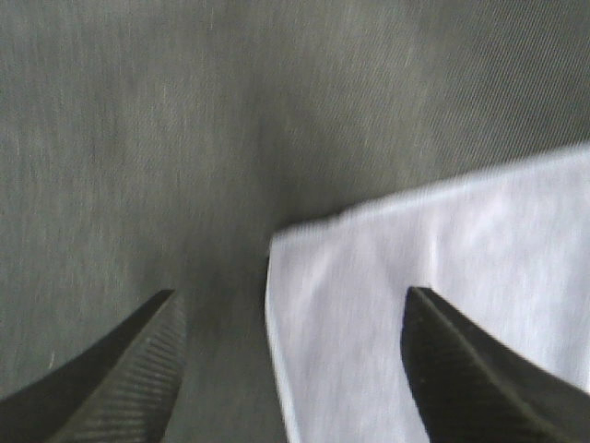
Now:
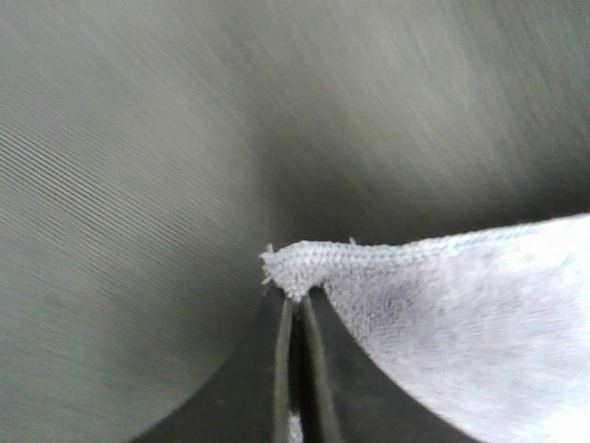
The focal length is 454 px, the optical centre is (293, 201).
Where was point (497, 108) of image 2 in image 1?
[424, 61]
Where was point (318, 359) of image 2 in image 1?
on the gripper
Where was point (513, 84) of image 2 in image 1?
[436, 42]
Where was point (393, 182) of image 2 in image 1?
[342, 118]
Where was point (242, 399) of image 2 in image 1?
on the gripper
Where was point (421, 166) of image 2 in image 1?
[364, 106]
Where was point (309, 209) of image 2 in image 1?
[275, 138]
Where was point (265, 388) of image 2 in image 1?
on the gripper
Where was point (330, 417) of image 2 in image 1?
on the gripper
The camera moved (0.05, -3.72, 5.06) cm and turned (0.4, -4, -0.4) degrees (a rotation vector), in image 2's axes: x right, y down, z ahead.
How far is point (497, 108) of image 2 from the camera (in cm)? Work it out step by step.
In image 1: (424, 61)
Lens distortion: small
Corrected for the turn = (424, 61) rotated by (-0.4, 4, 0.4) degrees = (460, 62)
Shift in y = 62 - 108 = -46 px
Pixels from centre = 62 - 201 = -139 px
Depth = (focal length * move down - pixels from centre * move ahead) / shift = (454 * (-3.72) - (-139) * 5.06) / (-46) = (-1688.88 - (-703.34)) / (-46) = -985.54 / (-46) = 21.4 cm
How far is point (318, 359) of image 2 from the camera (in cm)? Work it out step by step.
In image 1: it moves with the camera, so can't triangulate
Depth ≈ 8.3 cm
